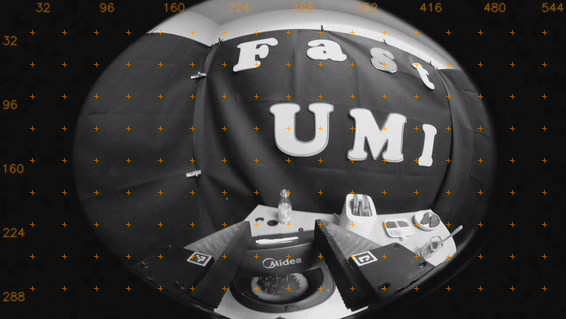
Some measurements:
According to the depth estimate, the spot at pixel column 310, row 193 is 734 mm from the camera.
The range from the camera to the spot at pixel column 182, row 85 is 561 mm.
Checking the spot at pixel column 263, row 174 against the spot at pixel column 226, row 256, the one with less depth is the spot at pixel column 226, row 256.
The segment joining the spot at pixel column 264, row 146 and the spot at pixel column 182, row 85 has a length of 697 mm.
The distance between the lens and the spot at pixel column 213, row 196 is 821 mm.
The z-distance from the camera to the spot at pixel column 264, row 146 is 748 mm.
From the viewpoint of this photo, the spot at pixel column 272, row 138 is 736 mm away.
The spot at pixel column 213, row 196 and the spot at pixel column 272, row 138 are 570 mm apart.
